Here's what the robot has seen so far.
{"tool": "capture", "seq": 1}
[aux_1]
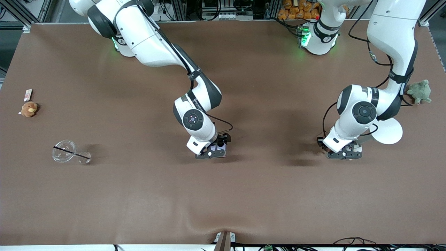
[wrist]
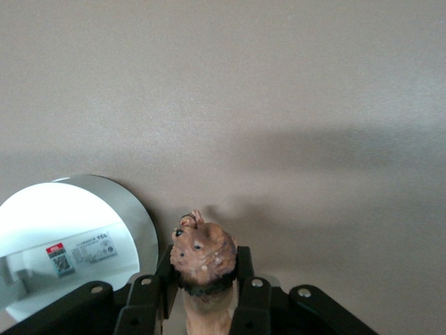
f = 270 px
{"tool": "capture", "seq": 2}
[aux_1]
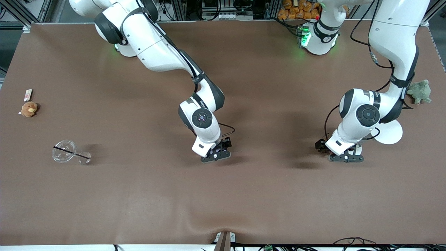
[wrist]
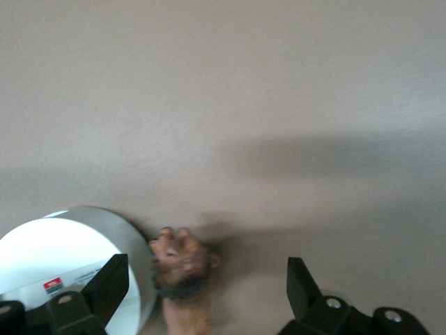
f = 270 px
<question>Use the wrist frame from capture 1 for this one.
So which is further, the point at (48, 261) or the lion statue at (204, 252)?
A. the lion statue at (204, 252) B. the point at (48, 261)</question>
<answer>B</answer>
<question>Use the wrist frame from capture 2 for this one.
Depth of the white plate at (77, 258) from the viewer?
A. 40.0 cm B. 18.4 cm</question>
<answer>B</answer>
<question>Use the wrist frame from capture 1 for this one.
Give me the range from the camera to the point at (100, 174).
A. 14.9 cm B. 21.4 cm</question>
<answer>B</answer>
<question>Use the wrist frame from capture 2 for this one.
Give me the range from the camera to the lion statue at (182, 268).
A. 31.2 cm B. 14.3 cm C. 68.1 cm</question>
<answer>B</answer>
